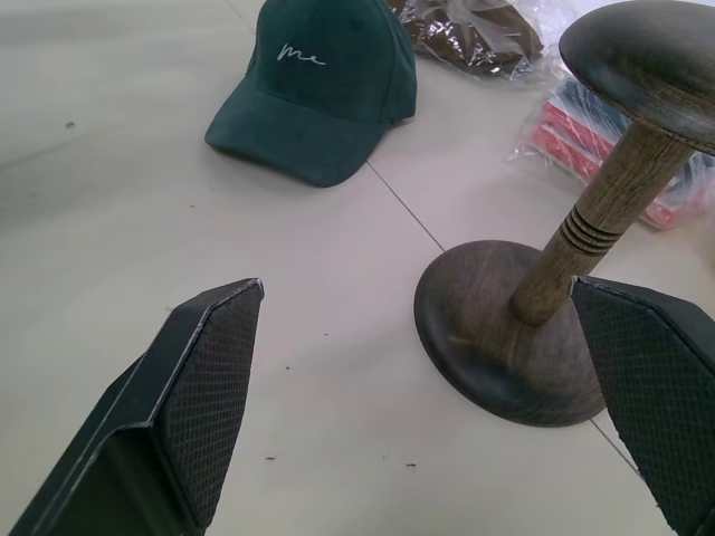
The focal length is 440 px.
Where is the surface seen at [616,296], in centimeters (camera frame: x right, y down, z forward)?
(5.1, 0.6, 8.5)

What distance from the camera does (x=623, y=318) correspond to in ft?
0.270

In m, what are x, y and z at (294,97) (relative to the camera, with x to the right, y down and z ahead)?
(-0.054, -0.160, 0.414)

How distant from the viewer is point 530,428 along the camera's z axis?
27.1 centimetres

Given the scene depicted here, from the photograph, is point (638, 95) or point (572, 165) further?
point (572, 165)

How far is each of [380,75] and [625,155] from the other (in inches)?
10.82

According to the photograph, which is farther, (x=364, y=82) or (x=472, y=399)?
(x=364, y=82)

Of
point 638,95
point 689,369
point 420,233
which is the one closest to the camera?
point 689,369

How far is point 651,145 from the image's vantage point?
197 millimetres

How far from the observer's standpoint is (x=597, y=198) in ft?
0.743

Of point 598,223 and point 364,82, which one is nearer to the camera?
point 598,223

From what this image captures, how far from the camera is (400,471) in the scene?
0.238 m

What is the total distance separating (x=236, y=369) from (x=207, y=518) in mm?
26

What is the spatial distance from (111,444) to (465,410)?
25.1cm

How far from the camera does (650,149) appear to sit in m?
0.198

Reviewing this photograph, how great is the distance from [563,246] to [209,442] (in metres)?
0.242

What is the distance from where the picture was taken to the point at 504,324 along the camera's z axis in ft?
1.012

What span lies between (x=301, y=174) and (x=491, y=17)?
1.209 feet

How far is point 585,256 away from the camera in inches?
9.85

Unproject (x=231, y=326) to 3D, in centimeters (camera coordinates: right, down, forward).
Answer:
(-2.2, 1.1, 8.2)

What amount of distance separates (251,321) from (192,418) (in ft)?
0.108

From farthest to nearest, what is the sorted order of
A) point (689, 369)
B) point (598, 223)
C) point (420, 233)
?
point (420, 233) > point (598, 223) > point (689, 369)

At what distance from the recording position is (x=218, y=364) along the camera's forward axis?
75 millimetres
